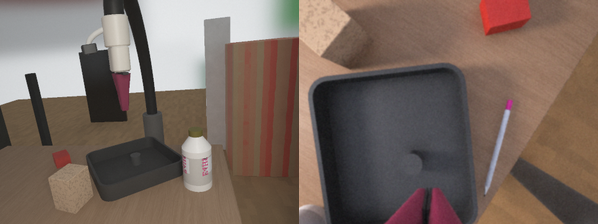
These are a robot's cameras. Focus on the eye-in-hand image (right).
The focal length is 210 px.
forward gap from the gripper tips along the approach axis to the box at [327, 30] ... 78 mm
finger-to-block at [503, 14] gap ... 234 mm
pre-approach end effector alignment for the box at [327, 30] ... left: 111 mm, then up: 146 mm
